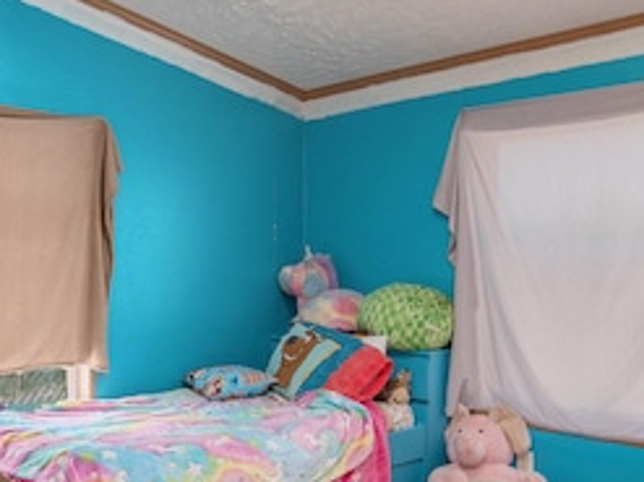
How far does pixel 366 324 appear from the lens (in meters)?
3.85

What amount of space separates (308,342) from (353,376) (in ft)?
1.22

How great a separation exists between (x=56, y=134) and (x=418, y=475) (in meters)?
2.38

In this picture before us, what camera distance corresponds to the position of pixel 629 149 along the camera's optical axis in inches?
136

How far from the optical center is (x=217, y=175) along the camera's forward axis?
13.3ft

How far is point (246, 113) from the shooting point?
13.9ft

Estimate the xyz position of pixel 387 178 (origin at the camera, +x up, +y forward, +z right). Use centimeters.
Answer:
(34, 421, 32)

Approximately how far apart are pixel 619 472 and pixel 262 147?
246cm

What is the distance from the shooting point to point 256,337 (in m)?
4.29

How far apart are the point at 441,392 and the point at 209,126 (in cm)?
188

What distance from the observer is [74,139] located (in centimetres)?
327

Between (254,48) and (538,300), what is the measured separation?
1.91m

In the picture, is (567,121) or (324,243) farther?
(324,243)

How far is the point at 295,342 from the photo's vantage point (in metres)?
3.82

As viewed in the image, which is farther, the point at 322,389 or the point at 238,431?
the point at 322,389

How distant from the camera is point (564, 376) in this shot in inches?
140

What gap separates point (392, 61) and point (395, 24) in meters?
0.47

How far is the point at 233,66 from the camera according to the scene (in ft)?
13.4

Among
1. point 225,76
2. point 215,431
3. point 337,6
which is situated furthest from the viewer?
point 225,76

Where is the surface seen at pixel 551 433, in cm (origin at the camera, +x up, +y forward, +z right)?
(-91, 359, 103)

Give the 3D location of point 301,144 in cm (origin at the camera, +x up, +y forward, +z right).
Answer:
(60, 462, -17)

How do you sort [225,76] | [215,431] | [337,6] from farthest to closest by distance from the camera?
[225,76] → [337,6] → [215,431]
